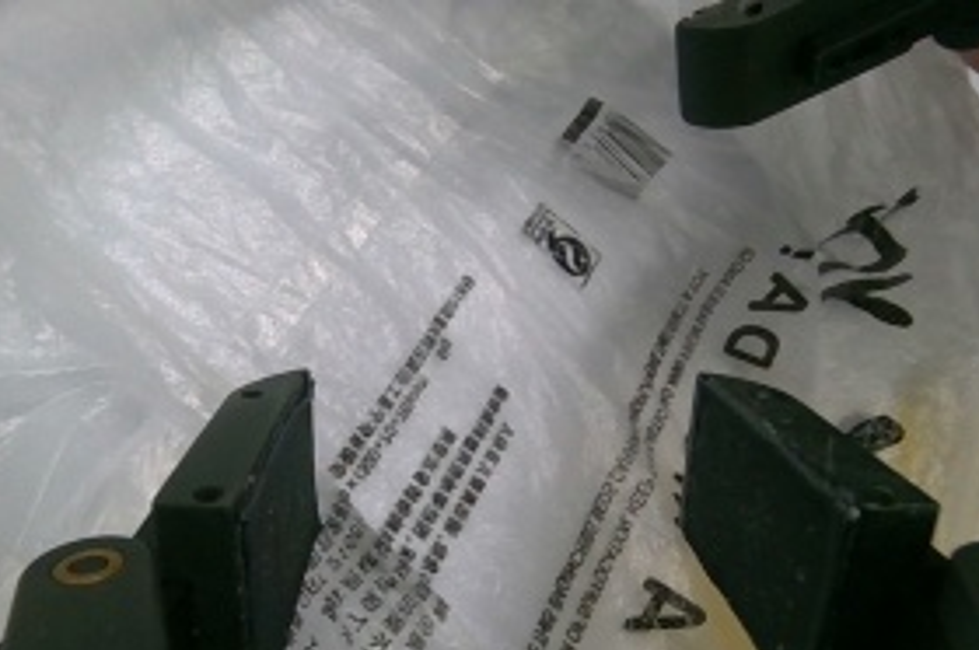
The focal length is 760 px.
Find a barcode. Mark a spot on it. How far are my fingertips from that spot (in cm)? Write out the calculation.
Where the fingertips would meet: at (494, 432), depth ≈ 11.2 cm
Barcode: at (617, 145), depth ≈ 21.2 cm
Forward = object depth - fingertip depth = 21.2 - 11.2 = 10.0 cm
Right of the fingertips ≈ 4.3 cm
Down from the fingertips ≈ -7.9 cm
Straight-line distance = √(forward² + right² + down²) = √(10.0² + 4.3² + (-7.9)²) = 13.4 cm
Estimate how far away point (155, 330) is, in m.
0.139
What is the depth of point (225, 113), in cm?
16.4
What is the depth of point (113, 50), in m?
0.158
